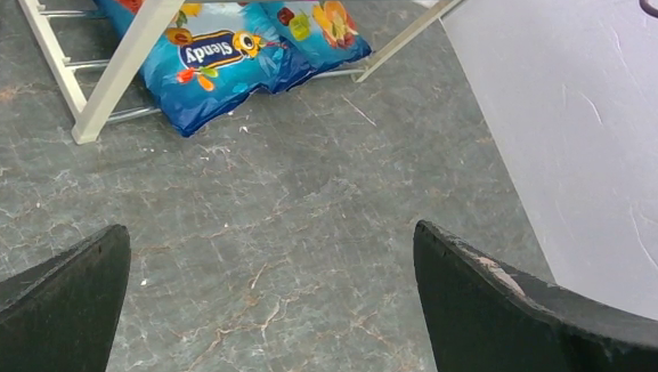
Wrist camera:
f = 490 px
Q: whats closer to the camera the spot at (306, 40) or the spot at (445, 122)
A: the spot at (306, 40)
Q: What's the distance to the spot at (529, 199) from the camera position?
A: 96.0 cm
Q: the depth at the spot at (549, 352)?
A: 8.0 cm
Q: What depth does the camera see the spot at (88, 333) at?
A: 11.1 cm
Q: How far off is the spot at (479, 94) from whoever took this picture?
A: 104.5 cm
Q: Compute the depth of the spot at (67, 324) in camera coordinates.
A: 9.9 cm
